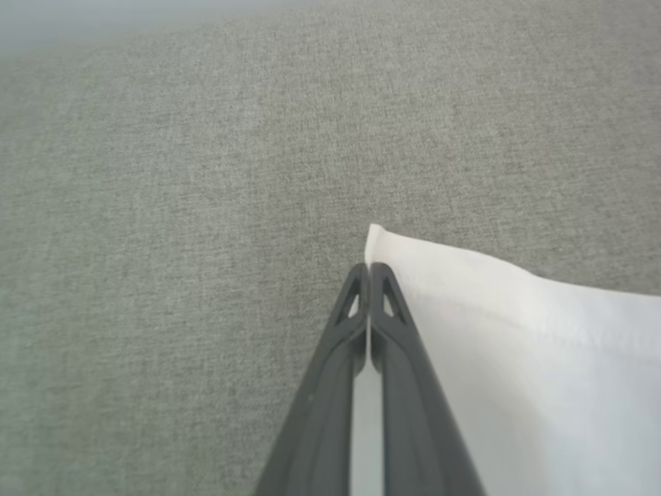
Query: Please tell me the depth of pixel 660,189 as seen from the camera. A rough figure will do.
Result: 94 mm
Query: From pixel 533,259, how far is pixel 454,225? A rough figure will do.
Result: 25 mm
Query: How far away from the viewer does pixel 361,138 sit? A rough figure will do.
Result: 116 mm
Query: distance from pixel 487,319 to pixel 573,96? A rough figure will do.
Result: 87 mm
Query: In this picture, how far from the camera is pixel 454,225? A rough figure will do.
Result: 101 mm
